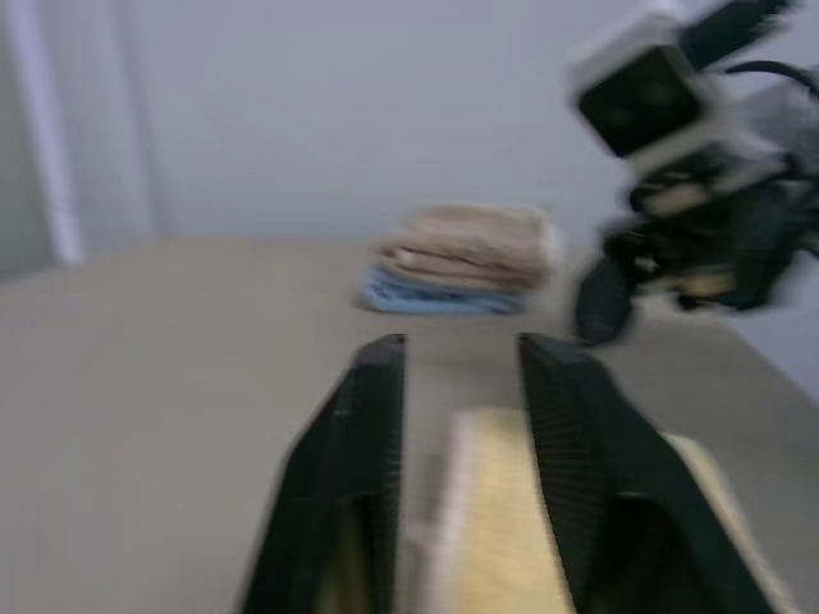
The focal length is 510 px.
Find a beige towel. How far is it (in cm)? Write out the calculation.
Location: (458, 246)
Edges: (384, 241), (548, 250)
Size in pixels = sqrt((548 - 384)^2 + (250 - 241)^2) = 164 px
True size ≈ 13.4 cm
Depth = focal length * true size / size in pixels = 510 * 13.4 / 164 = 41.7 cm
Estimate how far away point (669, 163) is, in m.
0.214
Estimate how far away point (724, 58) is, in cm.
18.6
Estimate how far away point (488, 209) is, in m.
0.463
